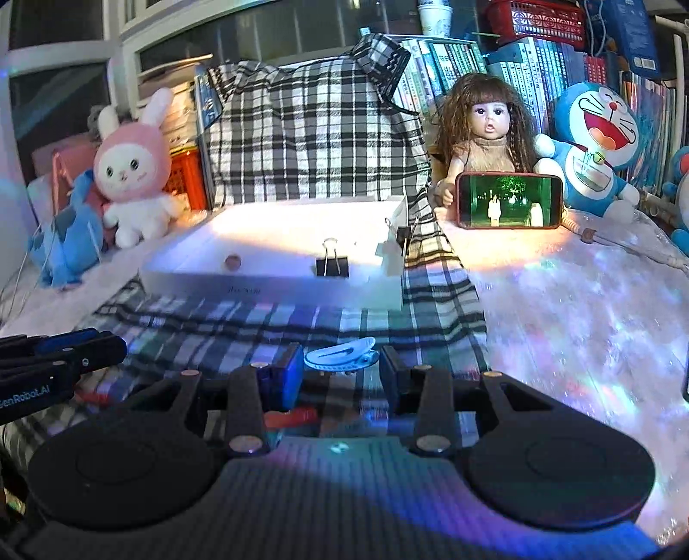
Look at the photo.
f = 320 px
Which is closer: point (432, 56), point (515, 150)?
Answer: Point (515, 150)
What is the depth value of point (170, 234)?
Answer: 541 millimetres
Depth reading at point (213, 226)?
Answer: 478 millimetres
